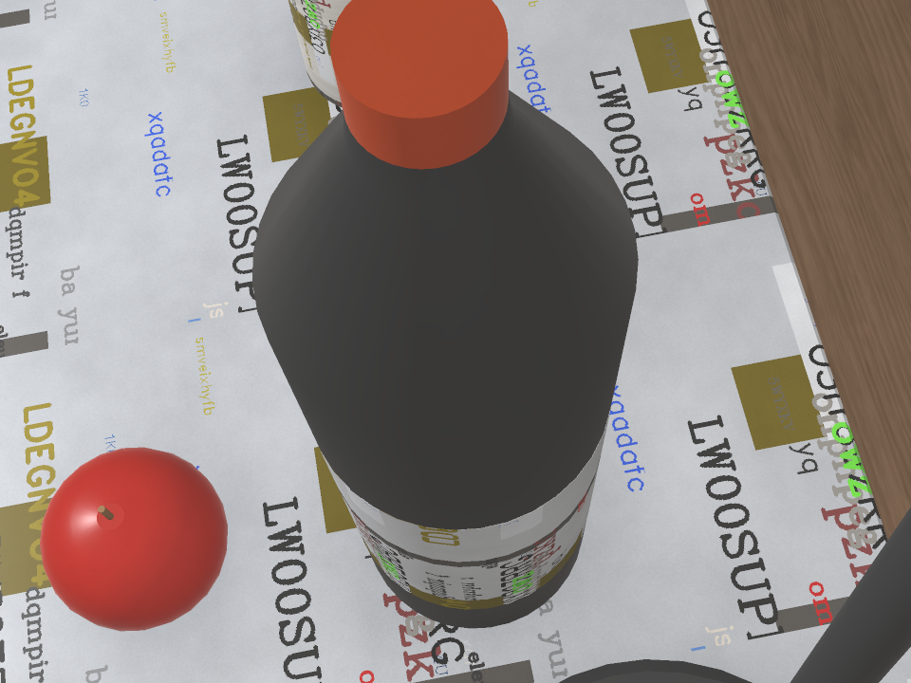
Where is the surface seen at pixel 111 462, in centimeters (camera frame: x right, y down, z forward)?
(-12.7, 4.5, 44.5)

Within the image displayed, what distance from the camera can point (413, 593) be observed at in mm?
436

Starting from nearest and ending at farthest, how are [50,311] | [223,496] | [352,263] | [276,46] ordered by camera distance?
[352,263]
[223,496]
[50,311]
[276,46]

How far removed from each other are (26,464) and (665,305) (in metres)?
0.279

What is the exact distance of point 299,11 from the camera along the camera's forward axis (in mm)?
511

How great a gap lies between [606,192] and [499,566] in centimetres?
15.3

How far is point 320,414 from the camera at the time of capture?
0.902ft

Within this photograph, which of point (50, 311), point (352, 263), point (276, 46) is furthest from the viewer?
point (276, 46)

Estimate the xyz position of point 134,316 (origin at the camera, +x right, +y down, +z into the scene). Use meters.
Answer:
(-0.141, -0.011, 0.531)

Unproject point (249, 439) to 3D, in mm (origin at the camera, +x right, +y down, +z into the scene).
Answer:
(-87, 41, 507)

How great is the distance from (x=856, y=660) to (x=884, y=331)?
1053 millimetres

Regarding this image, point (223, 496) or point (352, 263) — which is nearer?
point (352, 263)

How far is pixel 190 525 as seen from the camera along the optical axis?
1.438 feet

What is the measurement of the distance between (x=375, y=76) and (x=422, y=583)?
24.2 cm

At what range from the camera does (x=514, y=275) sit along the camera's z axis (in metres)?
0.236

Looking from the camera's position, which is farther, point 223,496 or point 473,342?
point 223,496

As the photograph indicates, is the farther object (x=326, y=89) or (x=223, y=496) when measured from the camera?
(x=326, y=89)

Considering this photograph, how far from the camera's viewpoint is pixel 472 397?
251 mm

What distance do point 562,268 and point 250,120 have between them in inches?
14.05

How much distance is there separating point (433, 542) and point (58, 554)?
16.3cm

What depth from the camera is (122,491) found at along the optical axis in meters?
0.435

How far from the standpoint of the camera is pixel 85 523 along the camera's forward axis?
1.413ft

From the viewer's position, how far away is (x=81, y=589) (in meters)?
0.431
